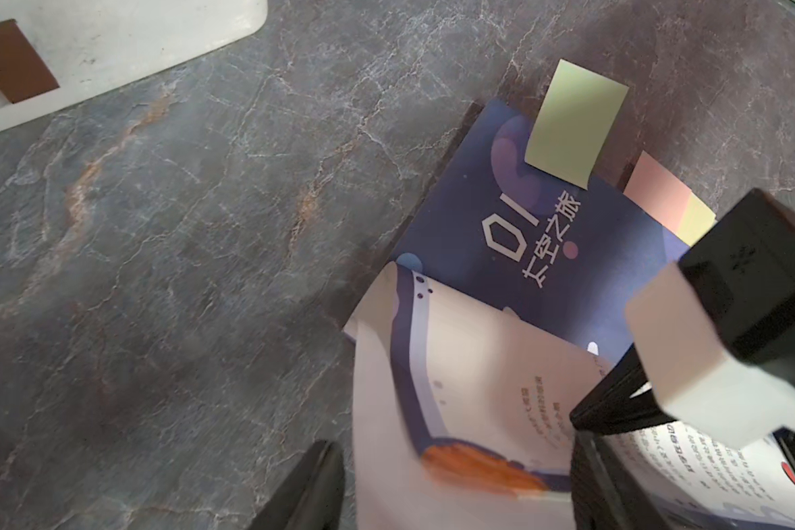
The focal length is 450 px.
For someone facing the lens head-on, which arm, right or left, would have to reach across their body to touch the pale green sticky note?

right

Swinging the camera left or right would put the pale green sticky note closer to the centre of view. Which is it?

right

